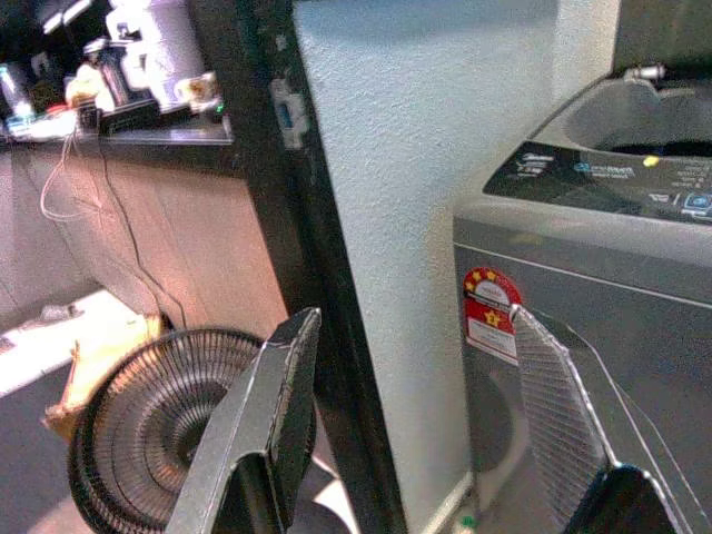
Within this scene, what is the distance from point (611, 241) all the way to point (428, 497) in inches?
22.42

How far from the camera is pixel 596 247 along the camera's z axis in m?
0.363

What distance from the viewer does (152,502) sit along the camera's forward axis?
2.071 feet

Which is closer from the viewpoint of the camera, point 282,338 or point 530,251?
point 282,338

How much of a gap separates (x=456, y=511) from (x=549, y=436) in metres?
0.838

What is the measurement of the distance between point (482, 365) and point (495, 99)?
32.3 centimetres

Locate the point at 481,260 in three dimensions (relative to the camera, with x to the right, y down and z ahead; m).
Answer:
(0.126, -0.007, 0.467)

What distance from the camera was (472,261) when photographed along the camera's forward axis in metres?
0.479

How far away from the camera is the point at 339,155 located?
1.378 ft

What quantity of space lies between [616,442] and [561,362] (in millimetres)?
18

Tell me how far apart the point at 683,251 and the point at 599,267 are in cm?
6.2

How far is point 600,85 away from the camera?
2.003ft

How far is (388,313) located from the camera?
0.521 metres

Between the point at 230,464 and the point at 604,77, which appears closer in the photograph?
the point at 230,464

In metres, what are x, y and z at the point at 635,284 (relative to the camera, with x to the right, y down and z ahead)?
(0.219, 0.013, 0.357)

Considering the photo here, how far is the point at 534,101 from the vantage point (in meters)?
0.589

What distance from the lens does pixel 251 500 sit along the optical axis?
68 millimetres

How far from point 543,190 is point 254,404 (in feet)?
1.349

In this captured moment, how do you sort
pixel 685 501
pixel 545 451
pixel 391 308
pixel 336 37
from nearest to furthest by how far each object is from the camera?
pixel 685 501 → pixel 545 451 → pixel 336 37 → pixel 391 308

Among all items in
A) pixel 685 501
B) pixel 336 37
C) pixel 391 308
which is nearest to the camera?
pixel 685 501

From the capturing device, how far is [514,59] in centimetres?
54.8

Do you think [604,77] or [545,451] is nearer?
[545,451]

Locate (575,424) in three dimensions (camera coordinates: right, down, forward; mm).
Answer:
(37, 27, 77)
